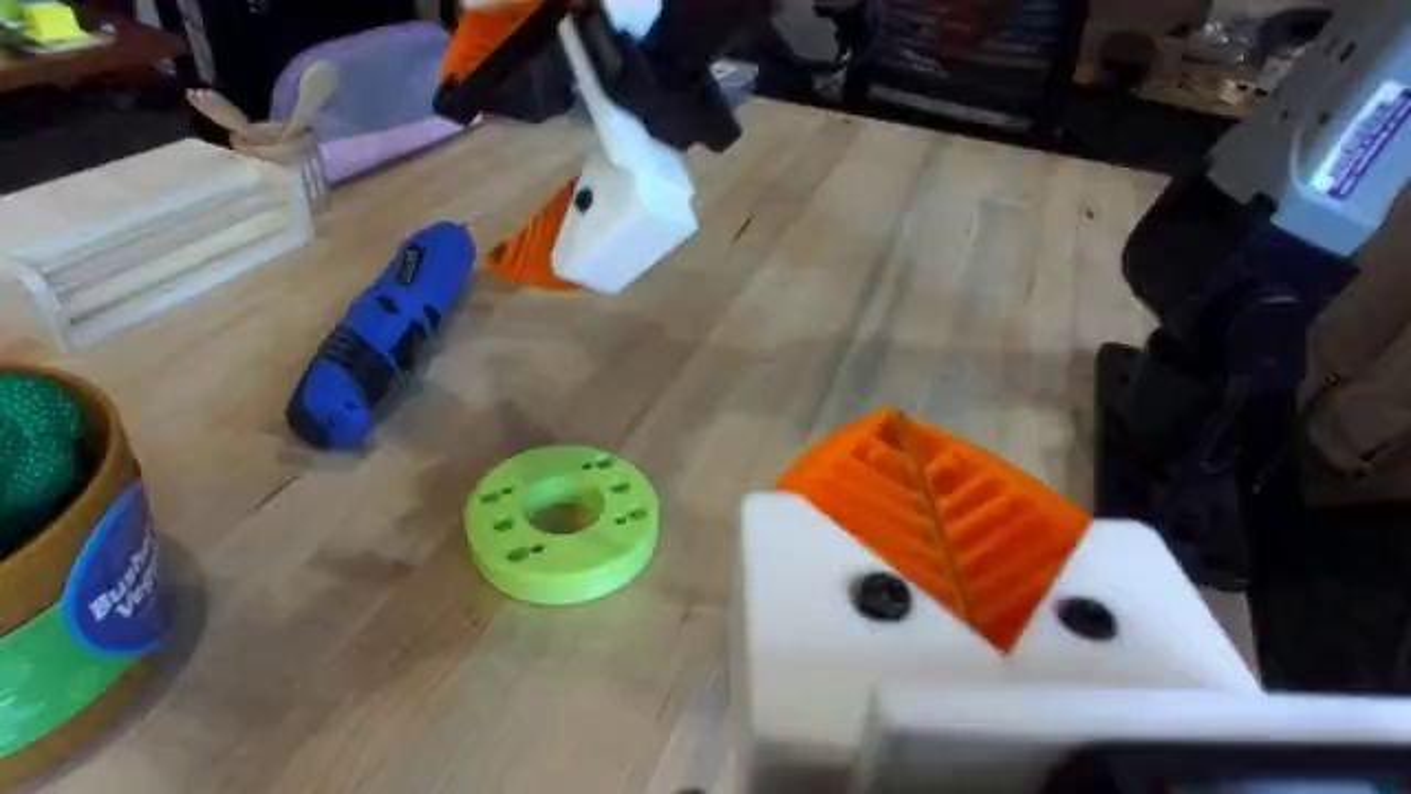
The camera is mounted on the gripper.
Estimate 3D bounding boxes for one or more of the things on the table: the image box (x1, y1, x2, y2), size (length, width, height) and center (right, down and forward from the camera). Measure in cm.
lime green plastic ring: [465, 446, 659, 604], [8.4, 8.3, 2.2], [-6.6, 6.2, 37.0] cm

